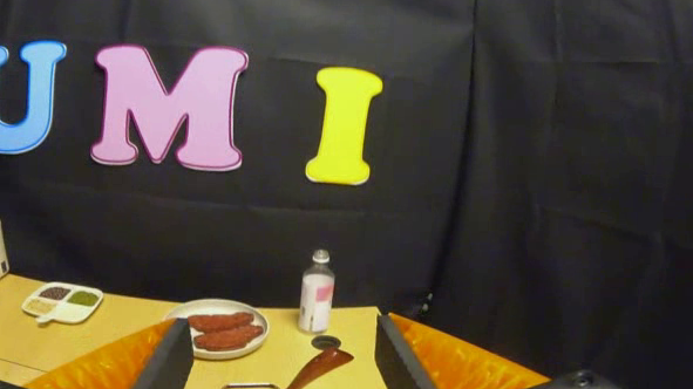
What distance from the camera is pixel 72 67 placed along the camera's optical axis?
648 millimetres

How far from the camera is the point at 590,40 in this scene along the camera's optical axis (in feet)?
2.319

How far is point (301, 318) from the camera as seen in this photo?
0.681 m

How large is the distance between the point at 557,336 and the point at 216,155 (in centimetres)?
93.7

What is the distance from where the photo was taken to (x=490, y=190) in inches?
37.77

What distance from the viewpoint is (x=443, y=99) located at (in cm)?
96.3

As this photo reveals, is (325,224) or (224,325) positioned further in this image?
(325,224)

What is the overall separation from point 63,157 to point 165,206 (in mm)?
288

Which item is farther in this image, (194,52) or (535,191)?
(535,191)

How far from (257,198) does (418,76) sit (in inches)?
21.13

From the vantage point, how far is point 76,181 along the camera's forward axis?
71.3cm

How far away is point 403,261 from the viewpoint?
1001mm

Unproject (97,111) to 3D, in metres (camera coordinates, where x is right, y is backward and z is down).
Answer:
(-0.557, -0.697, -0.203)

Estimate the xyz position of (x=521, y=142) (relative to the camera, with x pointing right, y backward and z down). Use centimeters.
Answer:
(45.4, -88.7, -13.6)

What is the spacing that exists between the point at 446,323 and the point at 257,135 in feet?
2.545

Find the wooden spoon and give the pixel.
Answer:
(321, 367)

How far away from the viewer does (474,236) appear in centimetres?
98.1
